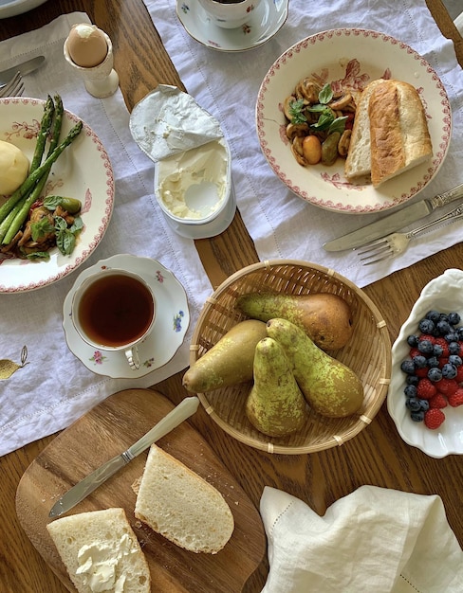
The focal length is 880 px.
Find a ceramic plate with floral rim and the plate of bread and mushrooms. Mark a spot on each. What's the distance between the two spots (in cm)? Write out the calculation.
Ceramic plate with floral rim: at (351, 72), depth ≈ 104.9 cm
Plate of bread and mushrooms: at (353, 121), depth ≈ 103.7 cm
Gap across the image ≈ 6.1 cm
Depth gap = 104.9 − 103.7 = 1.2 cm
Total distance = √(gap across the image² + depth gap²) = √(6.1² + 1.2²) = 6.2 cm
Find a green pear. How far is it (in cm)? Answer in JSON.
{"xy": [305, 314], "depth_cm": 97.3}
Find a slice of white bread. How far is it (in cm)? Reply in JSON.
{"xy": [182, 505], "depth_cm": 99.2}
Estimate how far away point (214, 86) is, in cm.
106.1
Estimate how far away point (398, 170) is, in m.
0.987
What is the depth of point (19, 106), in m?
1.014
